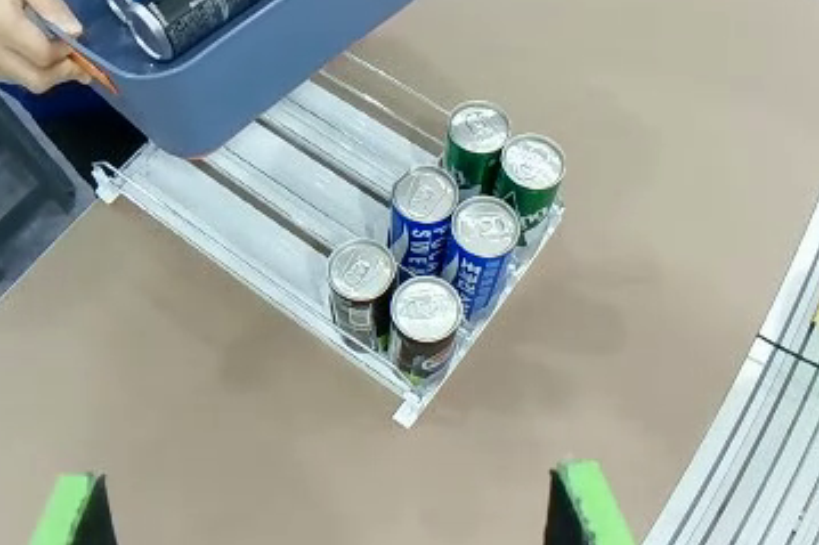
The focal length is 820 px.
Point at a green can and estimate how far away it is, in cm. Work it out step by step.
Position in the image: (534, 165)
Edges: (498, 182), (556, 194)
Size in the image = sqrt((556 - 498)^2 + (194 - 182)^2) = 59 px
Actual size ≈ 4.7 cm
Distance from the camera = focal length * actual size / size in the image = 820 * 4.7 / 59 = 65.3 cm
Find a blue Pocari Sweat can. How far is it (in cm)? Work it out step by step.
Position in the image: (427, 197)
Edges: (391, 216), (449, 228)
Size in the image = sqrt((449 - 391)^2 + (228 - 216)^2) = 59 px
Actual size ≈ 4.5 cm
Distance from the camera = focal length * actual size / size in the image = 820 * 4.5 / 59 = 62.5 cm
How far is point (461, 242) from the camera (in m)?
0.595
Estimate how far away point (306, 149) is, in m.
0.804
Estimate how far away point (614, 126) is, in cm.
80.9
